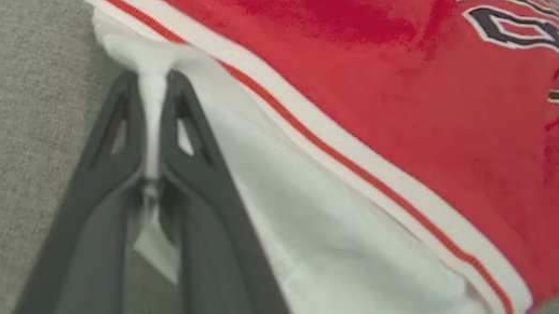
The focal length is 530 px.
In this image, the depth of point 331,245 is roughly 15.6 cm.
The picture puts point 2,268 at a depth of 12.9 cm.
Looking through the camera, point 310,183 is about 15.6 cm away.
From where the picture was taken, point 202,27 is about 17.5 cm away.
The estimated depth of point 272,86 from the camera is 17.7 cm.
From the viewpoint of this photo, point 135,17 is 16.6 cm away.
